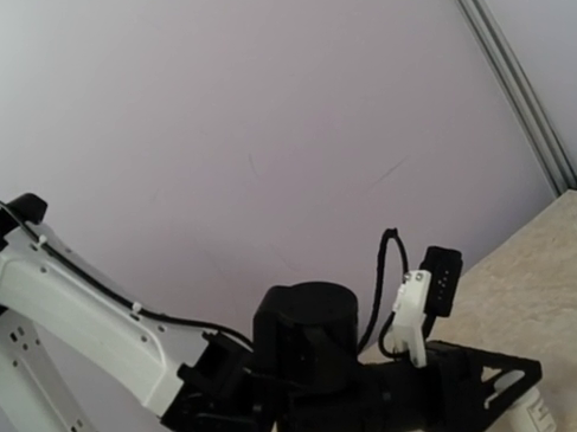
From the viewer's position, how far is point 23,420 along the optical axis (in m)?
0.500

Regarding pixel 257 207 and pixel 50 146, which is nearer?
pixel 50 146

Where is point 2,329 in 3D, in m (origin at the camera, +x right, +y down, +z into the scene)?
(-0.238, 0.095, 0.473)

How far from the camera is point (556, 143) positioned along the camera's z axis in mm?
908

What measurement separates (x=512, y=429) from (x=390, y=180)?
1.414 ft

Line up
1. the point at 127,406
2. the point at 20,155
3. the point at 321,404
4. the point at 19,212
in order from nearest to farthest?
the point at 321,404
the point at 19,212
the point at 20,155
the point at 127,406

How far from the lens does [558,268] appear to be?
713mm

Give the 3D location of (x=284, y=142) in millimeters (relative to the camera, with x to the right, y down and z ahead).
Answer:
(-5, -100, 822)

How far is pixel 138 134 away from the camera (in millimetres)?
773

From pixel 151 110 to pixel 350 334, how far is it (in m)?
0.488

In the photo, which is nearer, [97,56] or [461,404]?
[461,404]

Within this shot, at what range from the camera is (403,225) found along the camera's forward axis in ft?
2.877

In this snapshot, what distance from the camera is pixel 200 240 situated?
804 millimetres

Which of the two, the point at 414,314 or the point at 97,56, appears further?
the point at 97,56

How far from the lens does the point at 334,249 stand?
2.793 feet

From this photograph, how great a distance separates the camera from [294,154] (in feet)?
2.713

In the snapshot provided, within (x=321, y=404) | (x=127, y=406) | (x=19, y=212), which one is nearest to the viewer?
(x=321, y=404)

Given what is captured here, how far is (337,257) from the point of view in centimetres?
85.3

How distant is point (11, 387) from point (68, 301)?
0.422 feet

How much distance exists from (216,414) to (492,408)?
206mm

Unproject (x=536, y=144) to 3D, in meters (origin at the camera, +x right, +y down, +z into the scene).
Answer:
(0.397, -0.113, 0.922)

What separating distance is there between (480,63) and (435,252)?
54.2 centimetres

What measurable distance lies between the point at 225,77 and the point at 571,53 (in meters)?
0.473
